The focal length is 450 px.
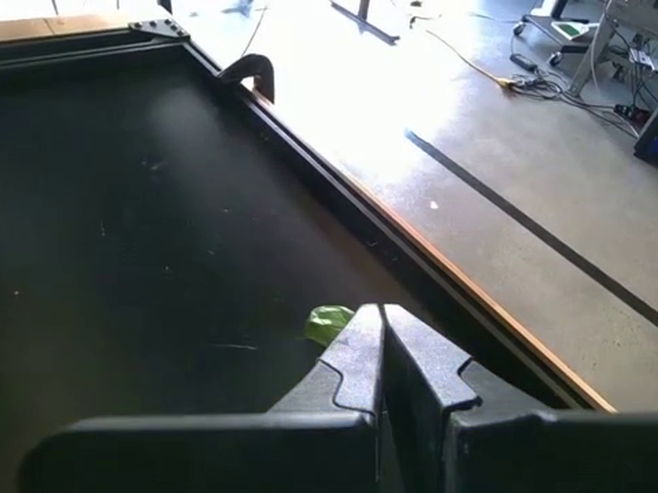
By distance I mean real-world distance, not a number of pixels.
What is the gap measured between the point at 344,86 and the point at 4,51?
2.15 metres

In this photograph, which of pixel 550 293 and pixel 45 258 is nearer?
pixel 45 258

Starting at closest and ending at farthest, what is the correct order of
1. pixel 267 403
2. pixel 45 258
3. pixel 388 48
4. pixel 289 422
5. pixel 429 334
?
pixel 289 422, pixel 429 334, pixel 267 403, pixel 45 258, pixel 388 48

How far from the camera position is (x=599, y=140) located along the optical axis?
2.41m

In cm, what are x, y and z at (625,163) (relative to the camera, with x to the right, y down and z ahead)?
(156.0, -43.6, 226.5)

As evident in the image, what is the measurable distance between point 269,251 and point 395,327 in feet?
0.95

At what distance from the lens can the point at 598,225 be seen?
187.7 cm

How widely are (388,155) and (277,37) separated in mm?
1342

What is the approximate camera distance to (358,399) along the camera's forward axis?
6.2 centimetres

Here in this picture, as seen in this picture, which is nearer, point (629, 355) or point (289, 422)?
point (289, 422)

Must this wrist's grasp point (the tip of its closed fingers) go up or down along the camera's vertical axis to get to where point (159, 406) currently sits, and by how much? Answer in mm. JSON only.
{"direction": "down", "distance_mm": 77}

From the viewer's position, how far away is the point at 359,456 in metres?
0.04

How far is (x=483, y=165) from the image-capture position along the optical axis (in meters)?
2.11

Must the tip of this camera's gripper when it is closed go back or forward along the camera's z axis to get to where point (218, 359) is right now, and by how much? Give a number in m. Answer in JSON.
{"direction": "forward", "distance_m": 0.187}

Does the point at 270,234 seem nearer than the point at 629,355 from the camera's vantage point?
Yes

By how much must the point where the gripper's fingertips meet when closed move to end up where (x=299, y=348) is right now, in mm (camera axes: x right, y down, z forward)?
(-35, 52, 200)

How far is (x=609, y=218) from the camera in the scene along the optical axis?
6.289 feet

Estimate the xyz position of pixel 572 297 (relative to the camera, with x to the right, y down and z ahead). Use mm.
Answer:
(877, 185, 1563)

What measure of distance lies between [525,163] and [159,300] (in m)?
2.19

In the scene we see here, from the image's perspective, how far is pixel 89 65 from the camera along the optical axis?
52.9 cm

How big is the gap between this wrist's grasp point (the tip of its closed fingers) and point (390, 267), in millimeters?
266

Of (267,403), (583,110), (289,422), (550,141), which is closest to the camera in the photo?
(289,422)

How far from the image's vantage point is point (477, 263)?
64.46 inches

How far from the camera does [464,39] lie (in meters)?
3.25

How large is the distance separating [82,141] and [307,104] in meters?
1.98

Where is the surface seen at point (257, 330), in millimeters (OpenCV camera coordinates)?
(-50, 59, 314)

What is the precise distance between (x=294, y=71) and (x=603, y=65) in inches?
82.48
